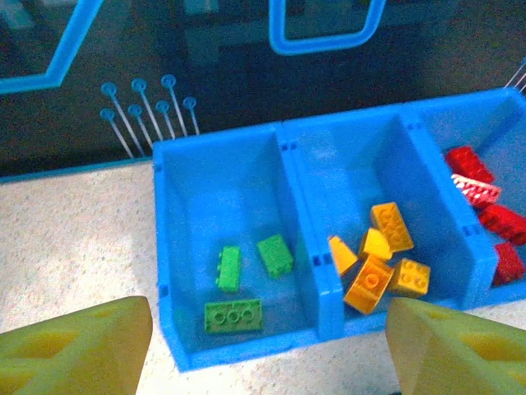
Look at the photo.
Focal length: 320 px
[request] If the yellow brick @ (386, 217) and the small green lego @ (274, 253) swapped places, which one would move leftward in the picture, the yellow brick @ (386, 217) or the small green lego @ (274, 253)?
(1) the yellow brick (2) the small green lego
[reply] 1
[request] If a tracker's offset is estimated x minus true x (rightward positive), and it put the estimate on the yellow brick @ (386, 217) when the truth was the small green lego @ (274, 253), is the offset negative or positive?
(1) positive (2) negative
[reply] 1
